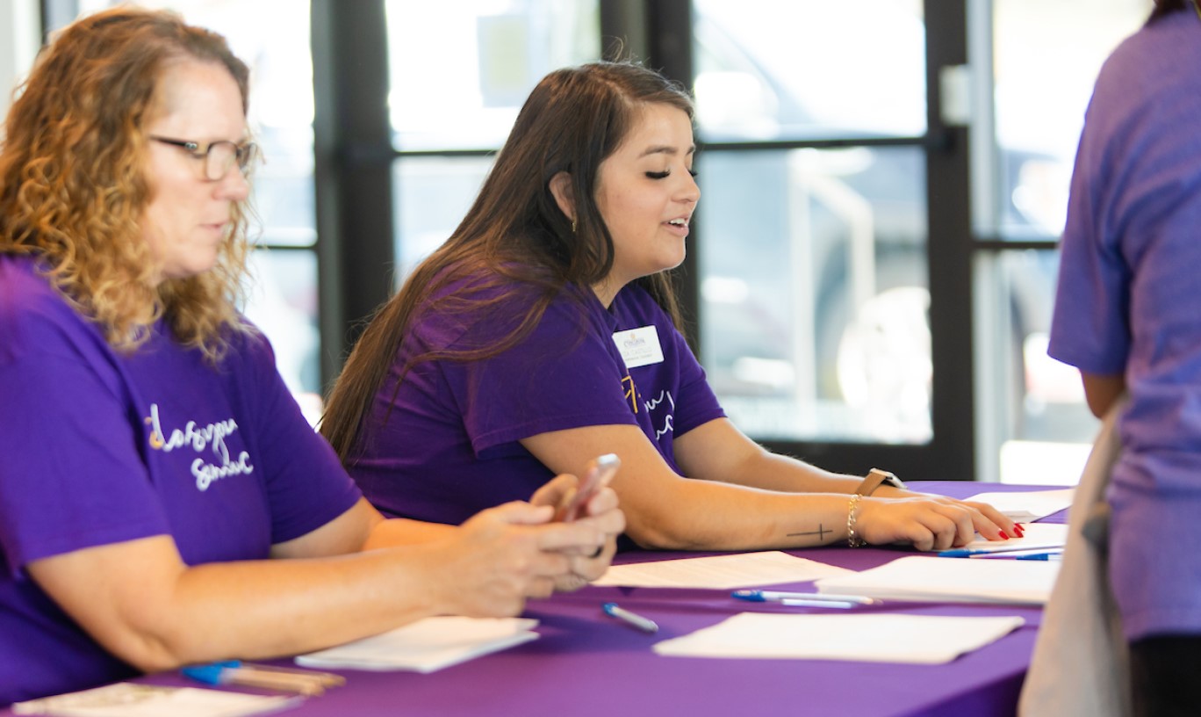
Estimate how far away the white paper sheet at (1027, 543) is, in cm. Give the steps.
Edges: (954, 550), (1063, 546)
Real size parallel to the image plane ≈ 11.6 cm
Size in the image = √((1063 − 954)² + (550 − 546)²) = 109 px
Focal length ≈ 3220 px
Distance = focal length × real size / size in the image = 3220 × 11.6 / 109 = 342.7 cm
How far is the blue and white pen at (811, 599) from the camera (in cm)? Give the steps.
Edges: (732, 596), (873, 603)
Real size parallel to the image plane ≈ 14.0 cm
Size in the image = √((873 − 732)² + (603 − 596)²) = 141 px
Distance = focal length × real size / size in the image = 3220 × 14.0 / 141 = 319.7 cm
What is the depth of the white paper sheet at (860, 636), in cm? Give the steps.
Edges: (664, 640), (984, 645)
Real size parallel to the image plane ≈ 30.2 cm
Size in the image = √((984 − 664)² + (645 − 640)²) = 320 px
Distance = focal length × real size / size in the image = 3220 × 30.2 / 320 = 303.9 cm
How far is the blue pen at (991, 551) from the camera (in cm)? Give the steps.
Edges: (937, 553), (1059, 549)
Real size parallel to the image plane ≈ 12.8 cm
Size in the image = √((1059 − 937)² + (553 − 549)²) = 122 px
Distance = focal length × real size / size in the image = 3220 × 12.8 / 122 = 337.8 cm
